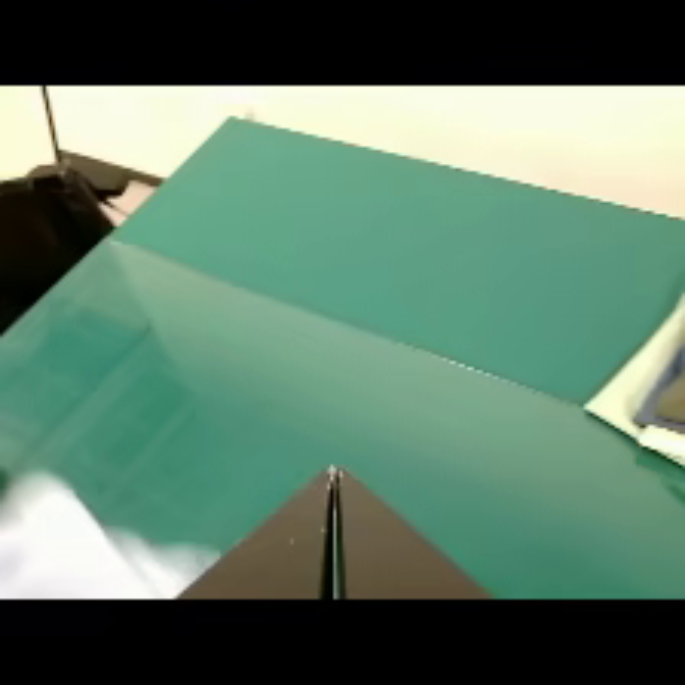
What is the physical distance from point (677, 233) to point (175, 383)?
600mm

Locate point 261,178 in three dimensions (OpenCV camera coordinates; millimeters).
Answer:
(-53, -295, 1024)

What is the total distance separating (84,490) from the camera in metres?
0.745

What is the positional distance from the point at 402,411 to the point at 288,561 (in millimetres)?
623

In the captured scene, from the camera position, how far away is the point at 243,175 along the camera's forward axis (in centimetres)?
103.7

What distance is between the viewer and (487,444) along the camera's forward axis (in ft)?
2.258

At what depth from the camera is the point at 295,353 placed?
80.5 cm

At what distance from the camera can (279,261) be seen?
90.7 cm

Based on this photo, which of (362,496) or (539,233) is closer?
(362,496)

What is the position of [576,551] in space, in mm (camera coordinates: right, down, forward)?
(242, 149, 609)

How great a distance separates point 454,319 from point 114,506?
0.423 metres

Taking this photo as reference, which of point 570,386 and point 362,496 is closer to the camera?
point 362,496

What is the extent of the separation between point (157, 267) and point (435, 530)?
52.3cm

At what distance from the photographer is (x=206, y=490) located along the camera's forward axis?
717 mm

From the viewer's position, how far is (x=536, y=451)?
0.674m

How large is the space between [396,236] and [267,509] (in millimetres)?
402

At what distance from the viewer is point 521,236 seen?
0.851 metres

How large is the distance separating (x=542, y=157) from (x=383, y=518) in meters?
0.917

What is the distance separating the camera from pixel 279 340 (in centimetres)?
82.1

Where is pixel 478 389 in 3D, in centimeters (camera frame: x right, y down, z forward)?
(18.9, 1.0, 73.0)
